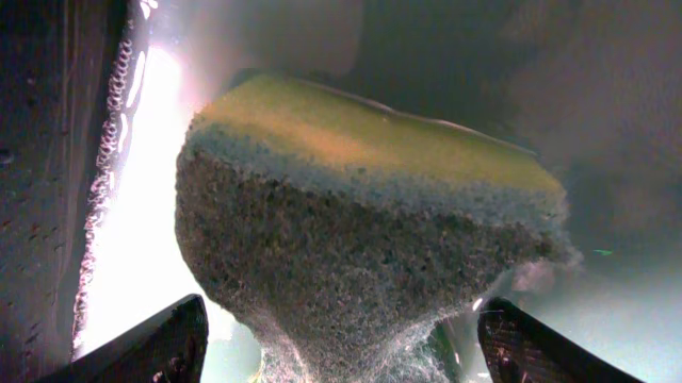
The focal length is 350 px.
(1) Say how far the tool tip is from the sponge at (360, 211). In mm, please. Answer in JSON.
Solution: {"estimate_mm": 45}
